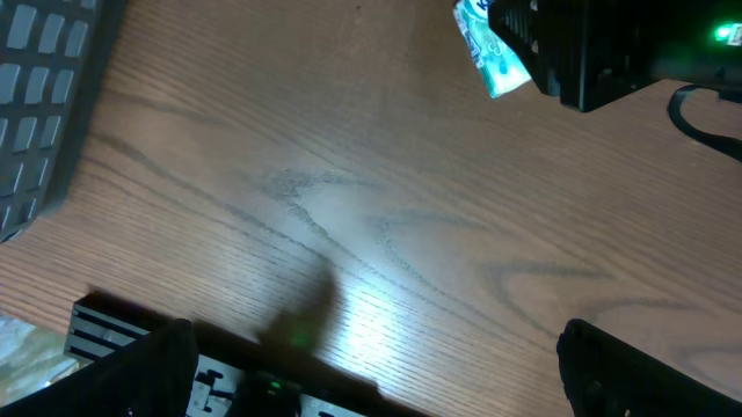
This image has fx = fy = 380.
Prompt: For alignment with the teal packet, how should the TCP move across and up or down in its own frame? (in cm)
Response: That's 9.5 centimetres right and 4.7 centimetres up.

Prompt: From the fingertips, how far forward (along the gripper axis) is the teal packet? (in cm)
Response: Looks like 23.0 centimetres.

